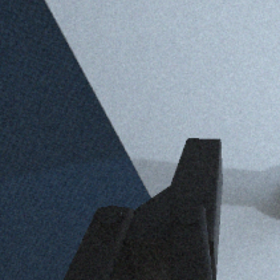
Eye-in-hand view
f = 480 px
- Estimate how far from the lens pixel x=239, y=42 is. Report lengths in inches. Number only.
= 14.5
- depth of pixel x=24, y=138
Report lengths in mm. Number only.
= 1777
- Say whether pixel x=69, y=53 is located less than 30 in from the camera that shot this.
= No.
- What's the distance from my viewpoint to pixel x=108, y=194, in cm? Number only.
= 192.8
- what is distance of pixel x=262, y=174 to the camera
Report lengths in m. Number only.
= 0.468
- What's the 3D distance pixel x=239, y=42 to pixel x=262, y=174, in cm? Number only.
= 15.4
